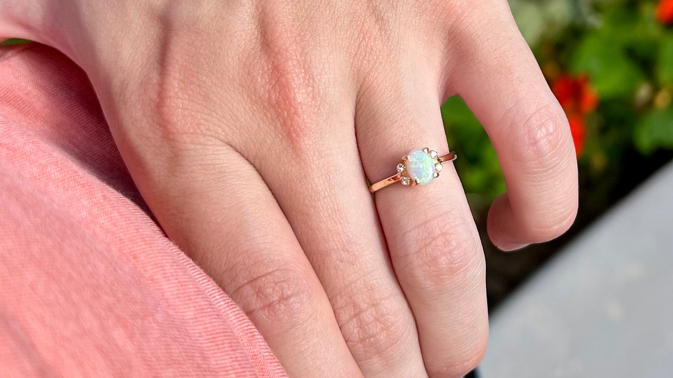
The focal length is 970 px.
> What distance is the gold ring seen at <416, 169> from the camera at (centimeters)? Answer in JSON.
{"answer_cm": 19.6}
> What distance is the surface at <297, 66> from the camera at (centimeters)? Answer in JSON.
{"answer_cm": 20.0}
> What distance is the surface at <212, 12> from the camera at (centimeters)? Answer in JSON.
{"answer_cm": 20.1}
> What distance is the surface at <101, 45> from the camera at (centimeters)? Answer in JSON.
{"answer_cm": 20.1}
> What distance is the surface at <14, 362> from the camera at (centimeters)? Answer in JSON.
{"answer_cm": 16.4}
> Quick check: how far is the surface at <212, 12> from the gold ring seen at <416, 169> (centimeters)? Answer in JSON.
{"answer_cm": 5.3}
